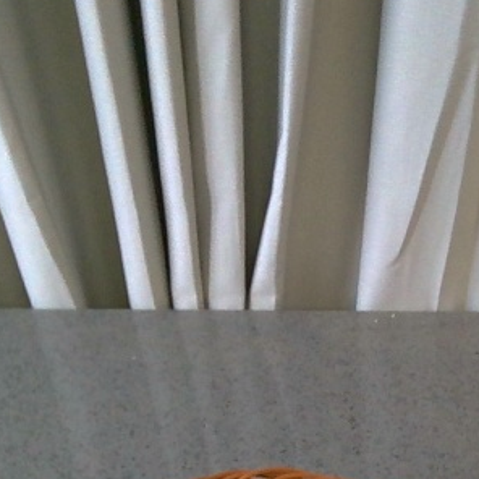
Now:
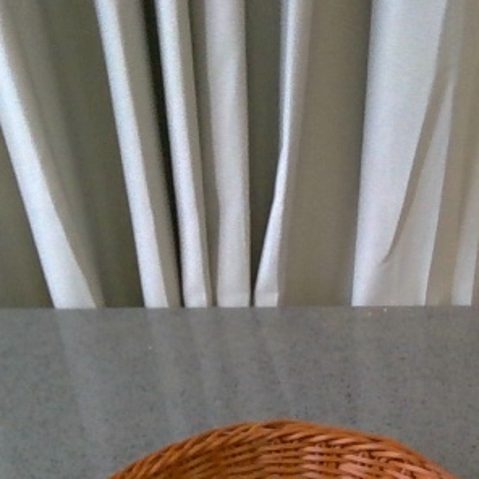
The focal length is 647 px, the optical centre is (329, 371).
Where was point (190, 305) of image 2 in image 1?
[179, 306]
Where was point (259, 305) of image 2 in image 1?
[255, 308]
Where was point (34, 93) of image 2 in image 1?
[0, 70]
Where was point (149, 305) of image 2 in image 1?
[134, 306]
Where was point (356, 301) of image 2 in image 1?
[362, 305]
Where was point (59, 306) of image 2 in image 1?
[35, 306]
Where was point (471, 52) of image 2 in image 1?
out of view
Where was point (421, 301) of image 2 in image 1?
[433, 306]
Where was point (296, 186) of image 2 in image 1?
[297, 179]
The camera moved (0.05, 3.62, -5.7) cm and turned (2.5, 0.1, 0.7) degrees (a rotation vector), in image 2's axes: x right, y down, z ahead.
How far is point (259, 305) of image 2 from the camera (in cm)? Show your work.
In image 1: (255, 308)
Lens distortion: small
With the camera's turn undone = (255, 308) rotated by (-2.5, -0.1, -0.7) degrees = (254, 337)
Parallax in y = 337 - 305 = 32 px
Pixels from centre = 337 - 371 = -34 px
Depth = (focal length × move down - pixels from centre × move ahead) / parallax = (647 × 3.62 - (-34) × (-5.7)) / 32 = (2342.14 - 193.8) / 32 = 2148.34 / 32 = 67.1 cm
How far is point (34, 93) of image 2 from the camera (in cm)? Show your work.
In image 1: (0, 70)
Lens distortion: small
With the camera's turn undone = (0, 70) rotated by (-2.5, -0.1, -0.7) degrees = (1, 107)
Parallax in x = 1 - 34 = -33 px
Pixels from centre = 1 - 329 = -328 px
Depth = (focal length × move right - pixels from centre × move ahead) / parallax = (647 × 0.05 - (-328) × (-5.7)) / (-33) = (32.35 - 1869.6) / (-33) = -1837.25 / (-33) = 55.7 cm
